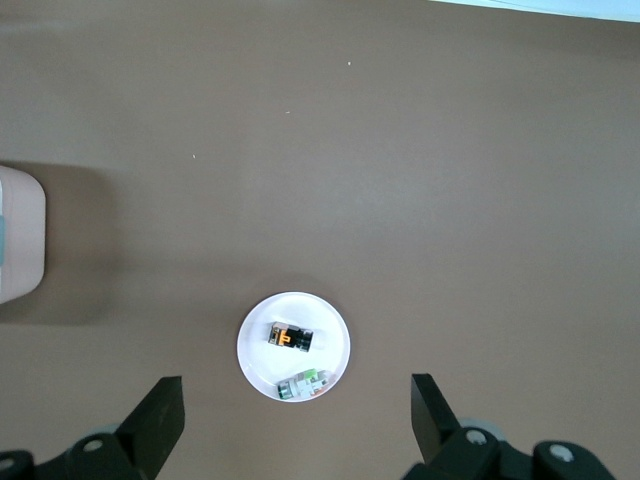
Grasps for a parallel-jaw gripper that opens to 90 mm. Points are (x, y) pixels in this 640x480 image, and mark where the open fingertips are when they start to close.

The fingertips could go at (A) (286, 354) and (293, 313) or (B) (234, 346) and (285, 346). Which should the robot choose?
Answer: A

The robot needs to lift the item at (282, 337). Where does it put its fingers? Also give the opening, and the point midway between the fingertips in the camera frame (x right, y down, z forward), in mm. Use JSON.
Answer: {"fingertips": [[290, 353], [294, 314]], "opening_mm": 66, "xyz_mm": [-50, 154, 640]}

